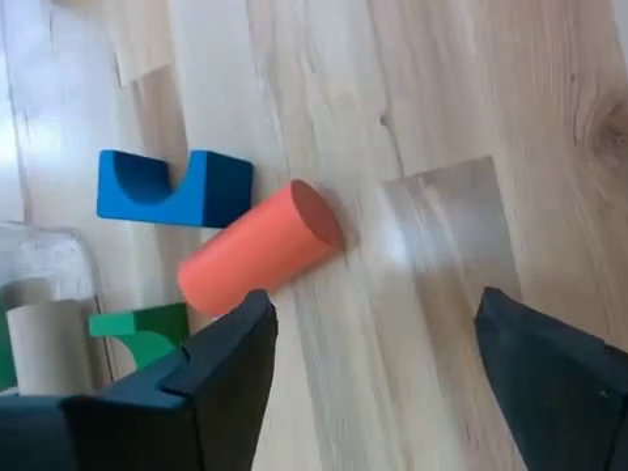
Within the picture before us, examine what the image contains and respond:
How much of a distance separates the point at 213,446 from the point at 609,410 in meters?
0.059

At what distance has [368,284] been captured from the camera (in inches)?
6.42

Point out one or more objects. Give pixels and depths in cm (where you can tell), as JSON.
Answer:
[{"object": "blue arch", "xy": [173, 187]}, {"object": "red cylinder", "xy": [262, 249], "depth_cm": 15.2}]

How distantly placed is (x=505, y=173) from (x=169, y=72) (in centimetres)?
16.3

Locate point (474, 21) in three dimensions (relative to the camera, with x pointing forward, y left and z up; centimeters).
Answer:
(14.6, -5.6, 7.5)

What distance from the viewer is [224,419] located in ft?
0.230

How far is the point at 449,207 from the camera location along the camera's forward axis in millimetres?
149

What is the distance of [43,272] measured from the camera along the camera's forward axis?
0.251m

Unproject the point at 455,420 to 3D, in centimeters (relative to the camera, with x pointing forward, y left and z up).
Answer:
(14.7, -5.1, -6.6)

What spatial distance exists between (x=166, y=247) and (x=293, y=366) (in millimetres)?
86

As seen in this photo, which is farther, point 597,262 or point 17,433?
point 597,262

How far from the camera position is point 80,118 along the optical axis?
9.45 inches

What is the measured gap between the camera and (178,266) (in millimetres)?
207

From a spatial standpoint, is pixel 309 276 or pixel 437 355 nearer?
pixel 437 355

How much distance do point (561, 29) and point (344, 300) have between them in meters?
0.120

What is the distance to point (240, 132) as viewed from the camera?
0.191m

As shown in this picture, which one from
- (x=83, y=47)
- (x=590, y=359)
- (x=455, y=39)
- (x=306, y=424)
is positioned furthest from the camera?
(x=83, y=47)

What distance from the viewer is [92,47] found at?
0.775 ft
